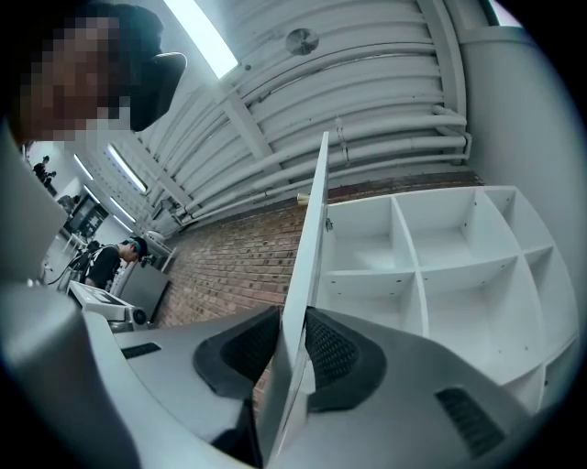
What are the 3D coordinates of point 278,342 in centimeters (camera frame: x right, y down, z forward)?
(-1.2, 8.3, 9.4)

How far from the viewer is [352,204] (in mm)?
550

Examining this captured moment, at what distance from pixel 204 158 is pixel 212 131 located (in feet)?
1.51

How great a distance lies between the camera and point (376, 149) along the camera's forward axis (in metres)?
0.82

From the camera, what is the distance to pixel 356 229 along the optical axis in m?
0.66

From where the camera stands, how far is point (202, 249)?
1.62 meters

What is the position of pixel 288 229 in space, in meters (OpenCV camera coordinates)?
(-0.041, -0.071, 1.112)

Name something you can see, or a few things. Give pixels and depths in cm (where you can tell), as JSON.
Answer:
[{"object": "cabinet door", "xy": [314, 229]}, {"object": "brick wall", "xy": [239, 256], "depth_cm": 116.5}]

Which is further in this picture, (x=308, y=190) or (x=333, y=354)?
(x=308, y=190)

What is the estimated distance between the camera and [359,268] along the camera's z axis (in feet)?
1.97

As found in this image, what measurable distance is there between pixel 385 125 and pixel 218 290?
174.0 cm

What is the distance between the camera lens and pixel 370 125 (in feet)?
2.34

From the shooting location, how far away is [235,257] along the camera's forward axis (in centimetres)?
118.2

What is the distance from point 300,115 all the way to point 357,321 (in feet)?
5.10

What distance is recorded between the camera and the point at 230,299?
0.91m

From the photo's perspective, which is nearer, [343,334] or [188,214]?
[343,334]

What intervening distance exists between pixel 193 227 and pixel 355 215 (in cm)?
290.7

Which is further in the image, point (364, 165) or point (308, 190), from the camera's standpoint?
point (308, 190)
